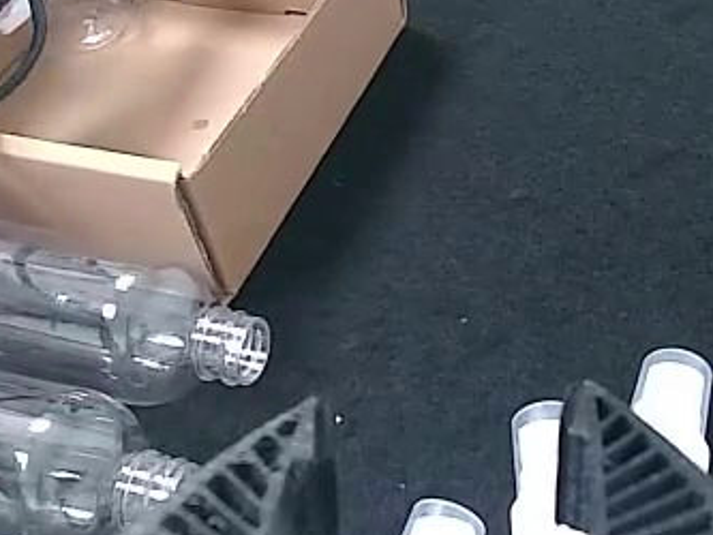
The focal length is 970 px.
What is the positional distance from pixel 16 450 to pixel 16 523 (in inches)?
0.63

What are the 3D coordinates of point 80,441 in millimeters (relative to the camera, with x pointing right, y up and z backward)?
(-63, -40, -226)

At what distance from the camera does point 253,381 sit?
25.8cm

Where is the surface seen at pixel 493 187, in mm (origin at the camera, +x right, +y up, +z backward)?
(41, 24, -291)

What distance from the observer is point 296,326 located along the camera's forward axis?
0.880 feet

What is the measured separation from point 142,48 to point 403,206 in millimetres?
133

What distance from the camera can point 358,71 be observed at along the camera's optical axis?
31.8 centimetres

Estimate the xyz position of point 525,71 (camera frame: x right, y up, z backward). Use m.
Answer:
(0.057, 0.066, -0.325)

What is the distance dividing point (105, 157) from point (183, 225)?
0.025 metres

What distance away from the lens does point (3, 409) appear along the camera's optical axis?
232 millimetres

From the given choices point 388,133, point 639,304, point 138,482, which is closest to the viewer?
point 138,482

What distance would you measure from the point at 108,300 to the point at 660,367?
138 millimetres

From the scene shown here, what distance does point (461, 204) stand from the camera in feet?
0.946

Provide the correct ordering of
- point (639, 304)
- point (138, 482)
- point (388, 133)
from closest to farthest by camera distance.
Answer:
1. point (138, 482)
2. point (639, 304)
3. point (388, 133)

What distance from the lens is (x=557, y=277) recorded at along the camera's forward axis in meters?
0.265

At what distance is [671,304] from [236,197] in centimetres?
11.8

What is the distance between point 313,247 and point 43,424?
0.093m

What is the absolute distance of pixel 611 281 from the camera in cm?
26.1

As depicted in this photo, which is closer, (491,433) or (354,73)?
(491,433)

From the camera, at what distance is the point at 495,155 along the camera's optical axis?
0.984ft

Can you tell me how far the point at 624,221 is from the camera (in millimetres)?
274

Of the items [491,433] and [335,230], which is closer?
[491,433]

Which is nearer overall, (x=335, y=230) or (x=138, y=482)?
(x=138, y=482)
